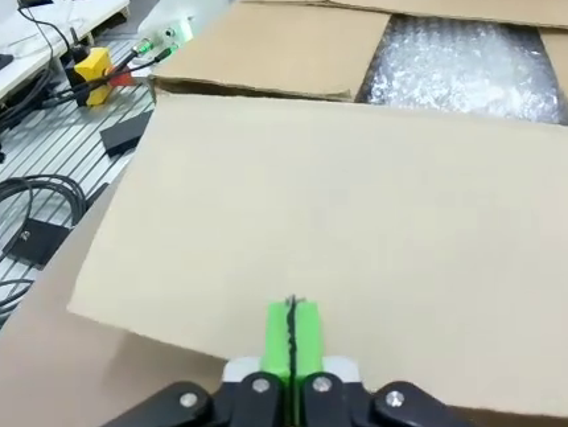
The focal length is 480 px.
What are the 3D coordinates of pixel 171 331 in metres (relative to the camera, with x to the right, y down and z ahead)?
(-0.044, 0.046, 0.177)

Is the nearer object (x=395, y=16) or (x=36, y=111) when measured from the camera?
(x=395, y=16)

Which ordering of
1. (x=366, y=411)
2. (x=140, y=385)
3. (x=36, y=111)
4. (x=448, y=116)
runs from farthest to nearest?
1. (x=36, y=111)
2. (x=140, y=385)
3. (x=448, y=116)
4. (x=366, y=411)

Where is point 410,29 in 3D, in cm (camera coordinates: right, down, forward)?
(8.7, -12.4, 29.7)

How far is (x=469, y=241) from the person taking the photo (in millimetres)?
165

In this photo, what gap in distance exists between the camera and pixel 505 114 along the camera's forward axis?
24.4 cm

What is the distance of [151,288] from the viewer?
0.615 feet

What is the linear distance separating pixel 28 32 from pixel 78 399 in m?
1.044

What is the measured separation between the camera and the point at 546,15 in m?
0.272

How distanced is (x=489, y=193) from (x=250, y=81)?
0.439ft

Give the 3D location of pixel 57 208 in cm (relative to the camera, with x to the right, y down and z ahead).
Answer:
(-30.1, -0.5, 57.8)

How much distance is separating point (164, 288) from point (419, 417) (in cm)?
12.2

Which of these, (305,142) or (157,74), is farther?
(157,74)

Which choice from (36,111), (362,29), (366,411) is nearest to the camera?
(366,411)

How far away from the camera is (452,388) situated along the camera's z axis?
0.144 metres

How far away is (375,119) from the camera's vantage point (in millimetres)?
200

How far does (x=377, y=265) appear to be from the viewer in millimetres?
170

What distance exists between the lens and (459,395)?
0.142 meters

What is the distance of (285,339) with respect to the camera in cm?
12.5

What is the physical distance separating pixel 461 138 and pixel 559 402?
11.1 centimetres

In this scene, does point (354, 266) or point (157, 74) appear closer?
point (354, 266)

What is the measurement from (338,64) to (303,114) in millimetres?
58

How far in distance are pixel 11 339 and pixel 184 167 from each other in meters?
0.175
